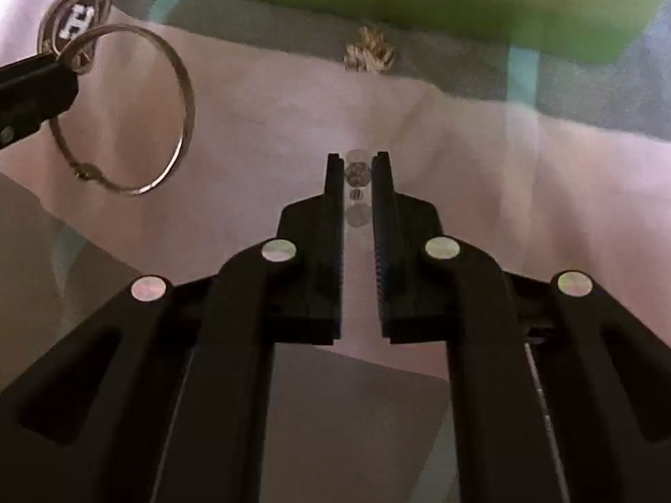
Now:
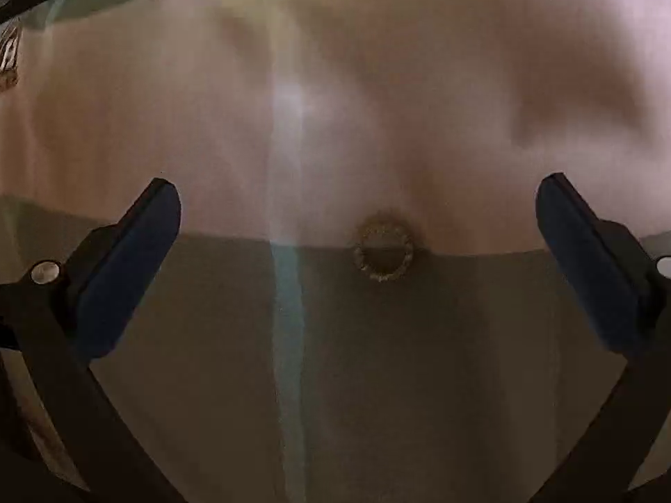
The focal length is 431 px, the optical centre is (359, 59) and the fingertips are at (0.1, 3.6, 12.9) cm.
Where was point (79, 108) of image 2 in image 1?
[199, 157]
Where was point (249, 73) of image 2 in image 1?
[474, 222]
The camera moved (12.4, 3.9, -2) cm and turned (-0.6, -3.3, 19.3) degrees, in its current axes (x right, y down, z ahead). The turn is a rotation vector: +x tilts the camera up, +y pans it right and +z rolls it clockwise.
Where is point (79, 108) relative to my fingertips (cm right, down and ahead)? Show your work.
In image 1: (199, 157)
Lens distortion: too large to triangulate
Estimated depth ≈ 21.8 cm
Right of the camera ≈ -16.8 cm
Down from the camera ≈ 2.9 cm
From the fingertips = (right, down, depth) - fingertips = (-16.8, 2.9, 21.8) - (0.1, 3.6, 12.9) = (-16.9, -0.7, 8.9) cm
Is that point where the fingertips would close? no
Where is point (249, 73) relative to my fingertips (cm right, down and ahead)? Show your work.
In image 1: (474, 222)
Lens distortion: noticeable, but triangulation still works here
Without the rotation = (474, 222) rotated by (0.6, 3.3, -19.3) degrees = (548, 168)
Parallax in x = 548 - 249 = 299 px
Pixels from centre = 548 - 359 = 189 px
Depth = (focal length · move right - pixels from centre · move ahead) / parallax = (431 · 12.4 - 189 · (-2)) / 299 = (5344.4 - (-378)) / 299 = 5722.4 / 299 = 19.1 cm
Right of the camera = (x - centre x) · depth / focal length = (249 - 359) · 19.1 / 431 = -4.9 cm
Down from the camera = (y - centre y) · depth / focal length = (73 - 59) · 19.1 / 431 = 0.6 cm
From the fingertips = (right, down, depth) - fingertips = (-4.9, 0.6, 19.1) - (0.1, 3.6, 12.9) = (-5.0, -3.0, 6.2) cm
Is that point where the fingertips would close? no
